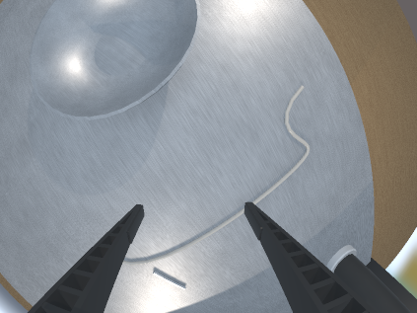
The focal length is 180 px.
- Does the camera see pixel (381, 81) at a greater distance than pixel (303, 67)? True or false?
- true
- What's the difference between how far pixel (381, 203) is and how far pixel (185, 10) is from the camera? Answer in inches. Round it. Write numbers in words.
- fifty-five inches
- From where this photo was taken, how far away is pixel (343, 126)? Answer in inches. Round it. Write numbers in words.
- nine inches
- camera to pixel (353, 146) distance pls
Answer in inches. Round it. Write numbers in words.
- ten inches
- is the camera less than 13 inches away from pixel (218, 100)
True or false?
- true
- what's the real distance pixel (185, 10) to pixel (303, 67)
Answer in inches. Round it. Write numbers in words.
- seven inches
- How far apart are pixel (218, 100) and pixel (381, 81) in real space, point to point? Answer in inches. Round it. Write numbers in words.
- ninety inches
